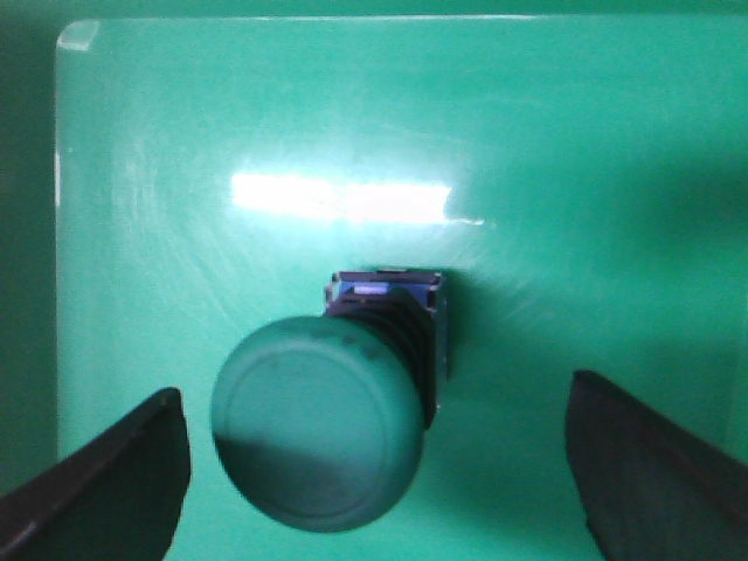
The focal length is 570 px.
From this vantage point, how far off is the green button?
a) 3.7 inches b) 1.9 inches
a

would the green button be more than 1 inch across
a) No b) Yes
b

